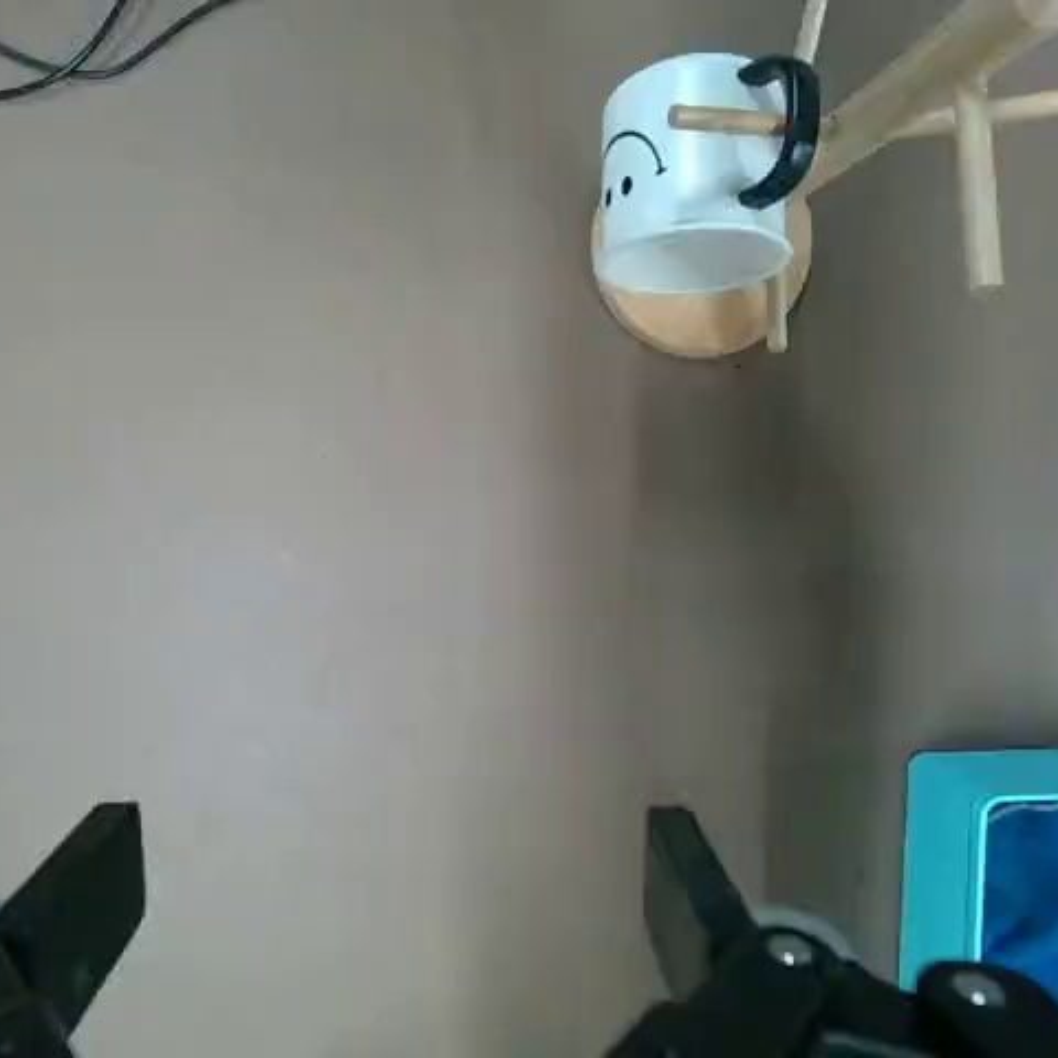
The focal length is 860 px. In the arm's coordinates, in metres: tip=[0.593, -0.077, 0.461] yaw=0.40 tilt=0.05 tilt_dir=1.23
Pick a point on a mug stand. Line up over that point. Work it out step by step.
Mug stand: at (882, 124)
Going straight down, the gripper lands at: (422, 555)
Gap right in the image: about 0.187 m
Gap up in the image: about 0.199 m
Image right, in the arm's axes = (cos(yaw), sin(yaw)) = (cos(0.40), sin(0.40)) = (0.921, 0.389)
Image up, in the arm's axes = (-sin(yaw), cos(yaw)) = (-0.389, 0.921)
Move = gap right * image right + gap up * image up = 0.187 * (0.921, 0.389) + 0.199 * (-0.389, 0.921) = (0.095, 0.256) m
Target = tip + move = (0.593, -0.077) + (0.095, 0.256) = (0.688, 0.179) m
Length of the move = sqrt(0.095^2 + 0.256^2) = 0.273 m
Lined up to begin with (within 0.02 m)? 0.273 >= 0.02, so no
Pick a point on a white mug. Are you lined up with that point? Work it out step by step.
White mug: at (686, 184)
Going straight down, the gripper lands at: (422, 555)
Gap right in the image: about 0.121 m
Gap up in the image: about 0.189 m
Image right, in the arm's axes = (cos(yaw), sin(yaw)) = (cos(0.40), sin(0.40)) = (0.921, 0.389)
Image up, in the arm's axes = (-sin(yaw), cos(yaw)) = (-0.389, 0.921)
Move = gap right * image right + gap up * image up = 0.121 * (0.921, 0.389) + 0.189 * (-0.389, 0.921) = (0.038, 0.221) m
Target = tip + move = (0.593, -0.077) + (0.038, 0.221) = (0.631, 0.144) m
Length of the move = sqrt(0.038^2 + 0.221^2) = 0.224 m
Lined up (within 0.02 m)? 0.224 >= 0.02, so no
